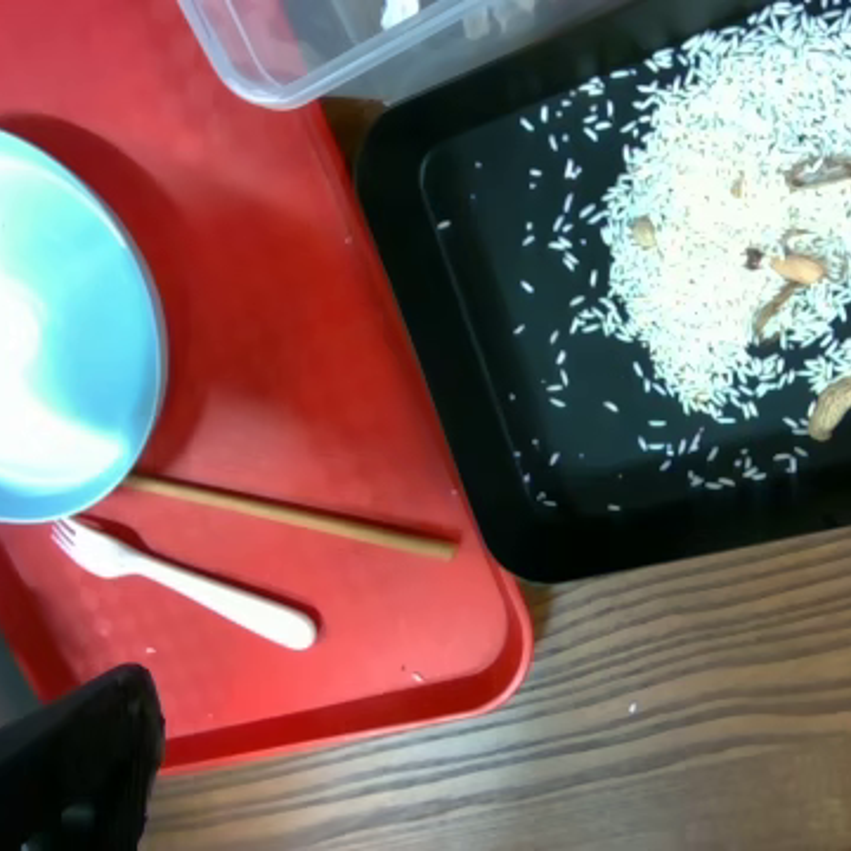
How far forward must the end effector still travel before its fingertips come level with the black tray near x=447, y=157 (cm)?
24.5 centimetres
Should the hand be moved left or right to match up with the chopstick near x=341, y=528?
left
if the hand moves 10 centimetres straight ahead, does it still fall short of the chopstick near x=341, y=528
yes
Give the two-axis move, ignoring depth, that centers the gripper on the black tray near x=447, y=157. (Unit: cm)
left: 3.3 centimetres, then up: 4.2 centimetres
